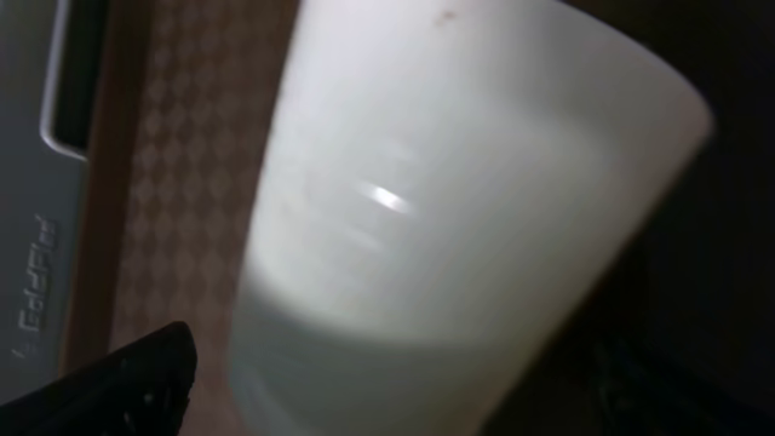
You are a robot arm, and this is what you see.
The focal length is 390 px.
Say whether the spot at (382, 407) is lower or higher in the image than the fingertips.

Lower

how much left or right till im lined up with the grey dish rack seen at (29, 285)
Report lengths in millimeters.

Left by 157 mm

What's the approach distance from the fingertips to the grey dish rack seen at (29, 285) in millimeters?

70 mm

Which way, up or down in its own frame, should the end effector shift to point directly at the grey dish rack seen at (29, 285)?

Down

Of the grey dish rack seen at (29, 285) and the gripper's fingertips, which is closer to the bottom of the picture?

The gripper's fingertips

